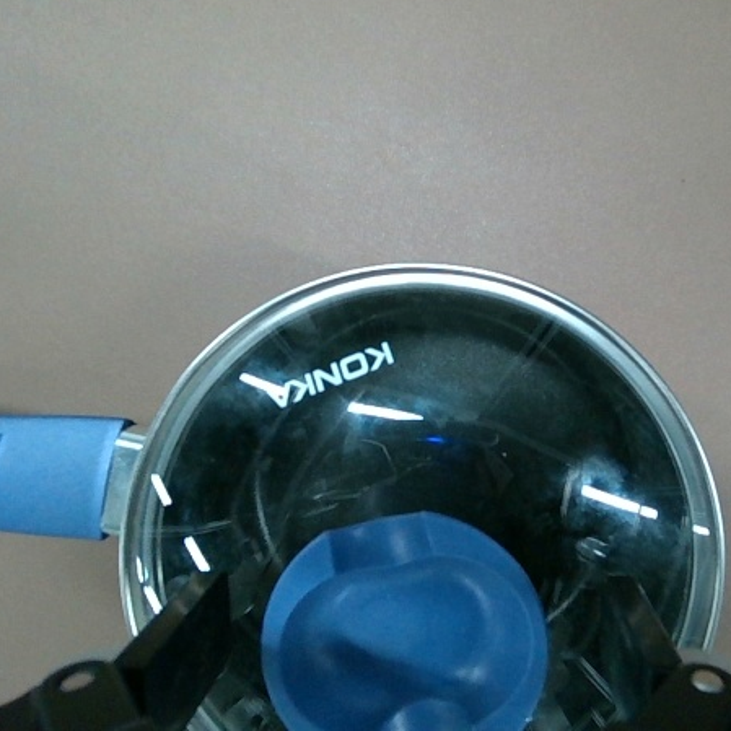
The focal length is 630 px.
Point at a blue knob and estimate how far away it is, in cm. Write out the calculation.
Location: (404, 625)
Edge pixels: (264, 621), (544, 621)
Apparent size = 544 - 264 = 280 px
Physical size ≈ 6.0 cm
Depth = focal length * physical size / apparent size = 630 * 6.0 / 280 = 13.5 cm
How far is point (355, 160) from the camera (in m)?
0.263
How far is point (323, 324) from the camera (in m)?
0.179
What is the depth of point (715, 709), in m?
0.097
